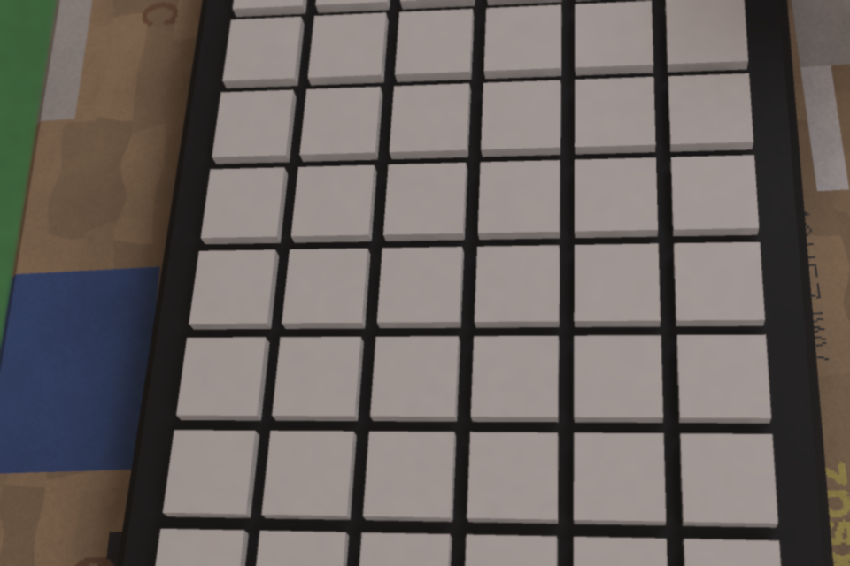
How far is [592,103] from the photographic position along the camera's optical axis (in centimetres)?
25.3

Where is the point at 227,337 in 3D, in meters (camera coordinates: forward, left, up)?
(0.246, 0.039, -0.011)

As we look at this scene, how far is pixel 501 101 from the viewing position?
256mm

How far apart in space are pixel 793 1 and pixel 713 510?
0.123m

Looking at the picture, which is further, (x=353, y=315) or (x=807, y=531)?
(x=353, y=315)

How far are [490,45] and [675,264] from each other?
0.064 metres

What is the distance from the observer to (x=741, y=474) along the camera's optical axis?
0.714 ft

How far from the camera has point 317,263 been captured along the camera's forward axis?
0.247m

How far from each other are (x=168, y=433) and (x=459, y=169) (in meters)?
0.078

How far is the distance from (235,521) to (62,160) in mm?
104

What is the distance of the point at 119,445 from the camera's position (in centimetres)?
25.5

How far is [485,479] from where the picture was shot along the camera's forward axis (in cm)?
22.4

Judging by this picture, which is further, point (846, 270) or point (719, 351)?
point (846, 270)

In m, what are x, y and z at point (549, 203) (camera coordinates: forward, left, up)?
(0.245, -0.025, 0.016)

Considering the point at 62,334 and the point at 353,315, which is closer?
the point at 353,315

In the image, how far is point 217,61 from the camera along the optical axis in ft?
0.901

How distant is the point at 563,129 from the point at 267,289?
0.069 m

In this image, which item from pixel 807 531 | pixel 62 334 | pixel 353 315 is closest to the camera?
pixel 807 531

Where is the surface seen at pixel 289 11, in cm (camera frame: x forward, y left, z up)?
(27.6, 3.0, 6.1)

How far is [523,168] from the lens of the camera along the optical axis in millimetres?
249

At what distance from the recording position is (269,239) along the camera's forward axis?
252 mm

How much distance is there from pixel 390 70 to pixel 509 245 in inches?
1.98

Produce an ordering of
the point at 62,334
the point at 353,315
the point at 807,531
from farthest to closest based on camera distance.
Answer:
the point at 62,334 > the point at 353,315 > the point at 807,531
